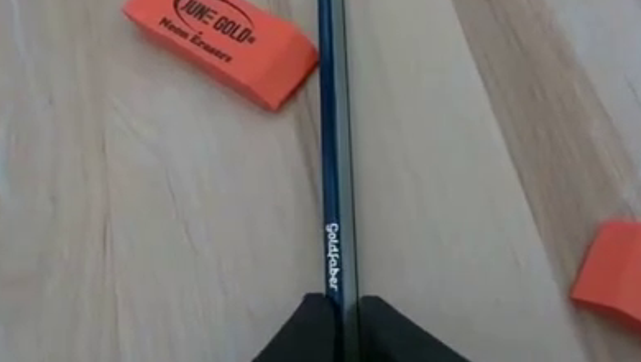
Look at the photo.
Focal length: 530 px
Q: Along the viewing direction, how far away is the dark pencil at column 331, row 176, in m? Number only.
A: 0.117
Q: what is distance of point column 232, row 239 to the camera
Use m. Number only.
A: 0.117
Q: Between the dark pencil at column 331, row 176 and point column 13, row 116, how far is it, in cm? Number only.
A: 8.1
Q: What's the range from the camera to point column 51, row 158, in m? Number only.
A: 0.125
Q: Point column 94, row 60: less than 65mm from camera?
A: no
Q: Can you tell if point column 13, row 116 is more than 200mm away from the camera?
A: no
